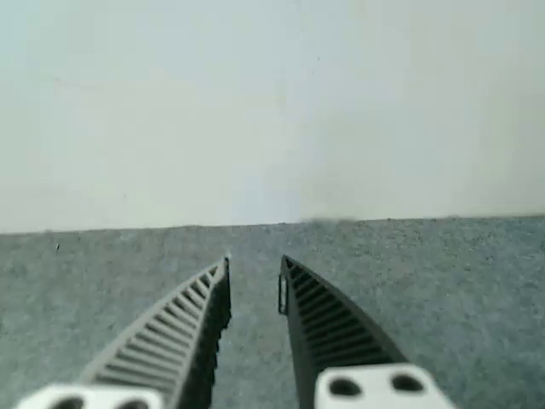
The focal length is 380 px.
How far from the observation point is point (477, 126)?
0.394 metres

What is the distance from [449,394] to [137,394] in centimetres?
28.1

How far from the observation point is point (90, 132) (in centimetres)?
39.1

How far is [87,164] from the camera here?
412 mm

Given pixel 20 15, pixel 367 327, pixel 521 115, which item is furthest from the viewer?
pixel 521 115

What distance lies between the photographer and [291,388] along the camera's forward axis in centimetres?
29.2

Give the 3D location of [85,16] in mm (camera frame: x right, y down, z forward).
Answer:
(-158, -159, 327)

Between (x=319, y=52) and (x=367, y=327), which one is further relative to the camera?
(x=319, y=52)

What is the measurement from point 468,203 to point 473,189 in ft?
0.075

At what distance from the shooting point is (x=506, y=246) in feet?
1.187

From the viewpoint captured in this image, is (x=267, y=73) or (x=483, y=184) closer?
(x=267, y=73)

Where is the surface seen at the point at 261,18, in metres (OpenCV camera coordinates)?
(-0.009, -0.158, 0.329)

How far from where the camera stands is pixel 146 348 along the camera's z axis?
85 millimetres

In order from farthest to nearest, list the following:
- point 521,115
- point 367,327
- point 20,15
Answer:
point 521,115 → point 20,15 → point 367,327

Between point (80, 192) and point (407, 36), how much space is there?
372mm

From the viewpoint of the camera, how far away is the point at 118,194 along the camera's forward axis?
43.7 centimetres

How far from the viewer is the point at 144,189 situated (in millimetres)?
435

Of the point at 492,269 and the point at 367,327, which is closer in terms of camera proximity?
the point at 367,327

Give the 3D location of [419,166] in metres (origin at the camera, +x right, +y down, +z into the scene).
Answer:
(0.161, -0.041, 0.427)

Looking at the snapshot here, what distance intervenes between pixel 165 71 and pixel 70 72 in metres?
0.087

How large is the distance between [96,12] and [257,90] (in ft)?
0.489

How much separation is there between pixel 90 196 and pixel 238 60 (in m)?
0.232

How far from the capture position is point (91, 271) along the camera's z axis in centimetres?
37.8
